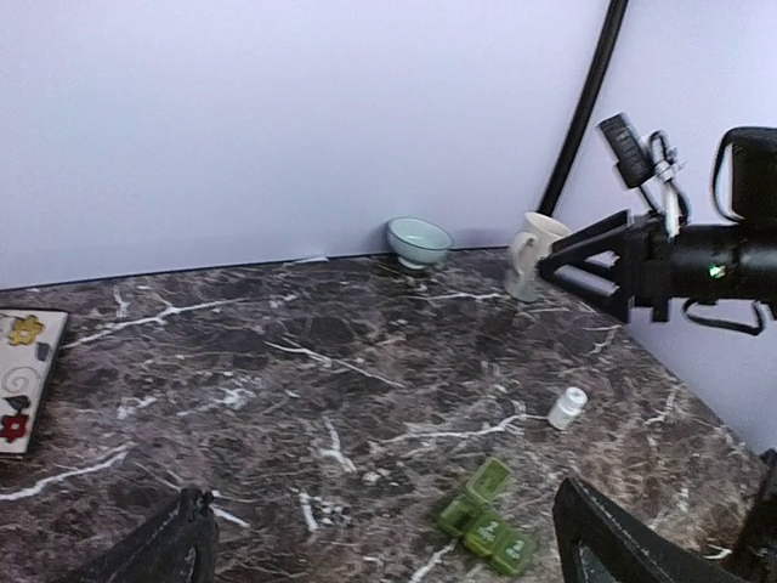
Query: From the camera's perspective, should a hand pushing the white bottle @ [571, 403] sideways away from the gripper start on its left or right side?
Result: left
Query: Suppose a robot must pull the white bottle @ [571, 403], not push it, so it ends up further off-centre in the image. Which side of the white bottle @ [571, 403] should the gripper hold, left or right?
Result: right
